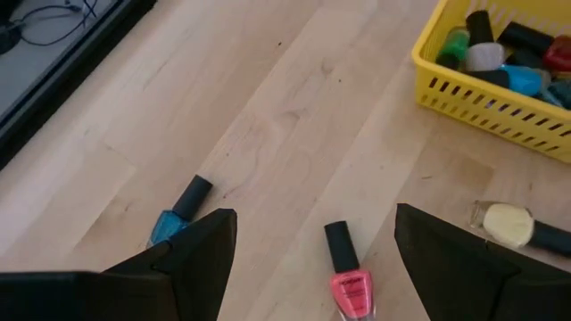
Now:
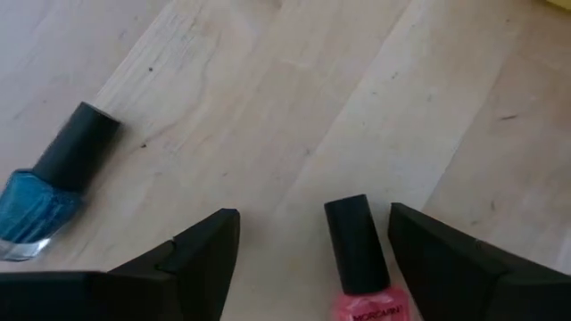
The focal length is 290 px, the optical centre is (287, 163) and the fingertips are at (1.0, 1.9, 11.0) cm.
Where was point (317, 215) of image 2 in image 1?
[321, 234]
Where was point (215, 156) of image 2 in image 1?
[264, 202]
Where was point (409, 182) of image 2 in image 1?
[371, 214]
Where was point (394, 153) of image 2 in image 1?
[363, 199]
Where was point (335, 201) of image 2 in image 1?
[329, 224]
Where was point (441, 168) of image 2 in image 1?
[388, 206]
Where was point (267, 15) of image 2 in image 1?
[291, 123]
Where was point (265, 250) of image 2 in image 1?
[292, 256]
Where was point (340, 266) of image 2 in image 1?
[333, 260]
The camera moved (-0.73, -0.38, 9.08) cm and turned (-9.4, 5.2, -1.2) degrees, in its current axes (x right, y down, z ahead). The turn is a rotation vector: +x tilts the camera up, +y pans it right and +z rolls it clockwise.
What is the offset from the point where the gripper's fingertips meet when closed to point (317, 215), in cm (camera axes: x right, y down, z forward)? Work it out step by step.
Match in image 1: (321, 234)
Lens distortion: small
Corrected for the turn = (321, 234) rotated by (9.4, -5.2, 1.2) degrees = (293, 185)
Shift in y = 185 - 215 = -30 px
Pixels from centre = 185 - 163 = 22 px
Depth = (focal length * move down - pixels from centre * move ahead) / shift = (290 * (-0.38) - 22 * 9.08) / (-30) = (-110.2 - 199.76) / (-30) = -309.96 / (-30) = 10.3 cm
Right of the camera = (x - centre x) * depth / focal length = (317 - 287) * 10.3 / 290 = 1.1 cm
Down from the camera = (y - centre y) * depth / focal length = (215 - 163) * 10.3 / 290 = 1.8 cm
Offset = (right, down, depth) - fingertips = (1.1, 1.8, 10.3) - (1.0, 1.9, 11.0) = (0.1, -0.1, -0.7) cm
Would closing now pinch that exact spot? yes
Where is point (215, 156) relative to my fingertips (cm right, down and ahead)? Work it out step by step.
Match in image 1: (264, 202)
Lens distortion: small
Corrected for the turn = (264, 202) rotated by (9.4, -5.2, 1.2) degrees = (237, 154)
Shift in x = 237 - 215 = 22 px
Pixels from centre = 237 - 287 = -50 px
Depth = (focal length * move right - pixels from centre * move ahead) / shift = (290 * (-0.73) - (-50) * 9.08) / 22 = (-211.7 - (-454)) / 22 = 242.3 / 22 = 11.0 cm
Right of the camera = (x - centre x) * depth / focal length = (215 - 287) * 11.0 / 290 = -2.7 cm
Down from the camera = (y - centre y) * depth / focal length = (156 - 163) * 11.0 / 290 = -0.3 cm
Offset = (right, down, depth) - fingertips = (-2.7, -0.3, 11.0) - (1.0, 1.9, 11.0) = (-3.7, -2.2, 0.0) cm
Would closing now pinch that exact spot? no
